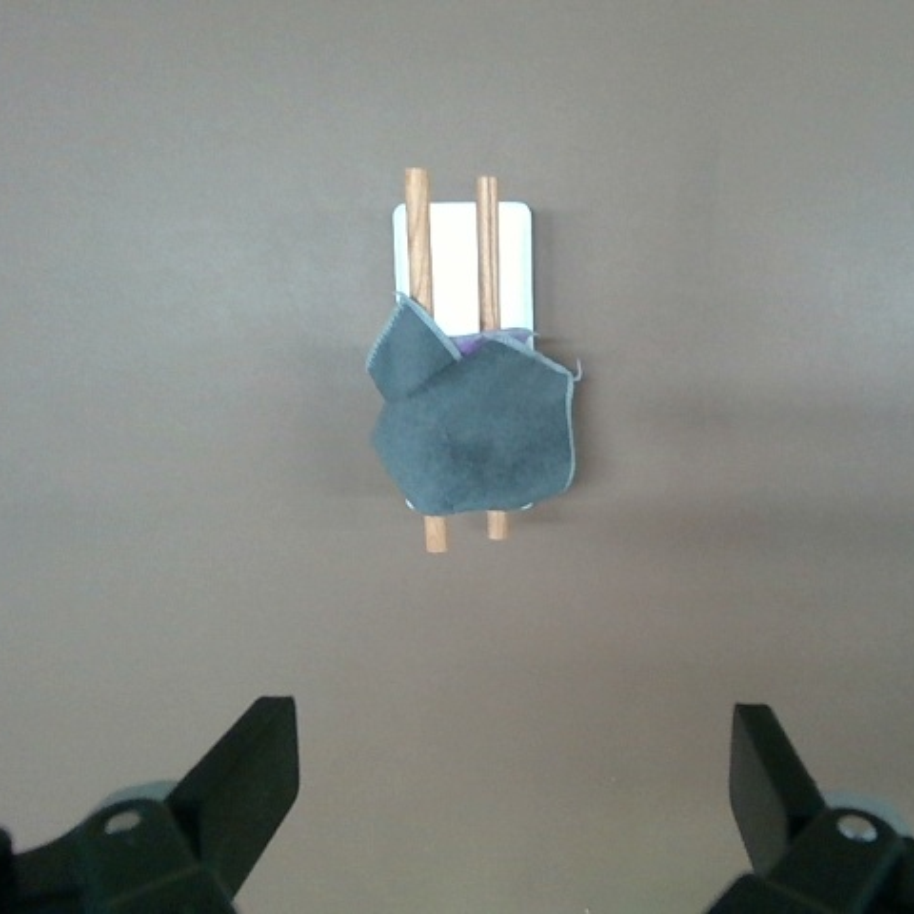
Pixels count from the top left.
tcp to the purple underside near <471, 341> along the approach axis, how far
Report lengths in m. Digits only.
0.320

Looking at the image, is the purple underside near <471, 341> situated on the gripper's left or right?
left

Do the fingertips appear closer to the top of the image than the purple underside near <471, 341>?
no

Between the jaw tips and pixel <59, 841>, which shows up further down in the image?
pixel <59, 841>

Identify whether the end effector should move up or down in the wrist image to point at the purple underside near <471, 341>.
up

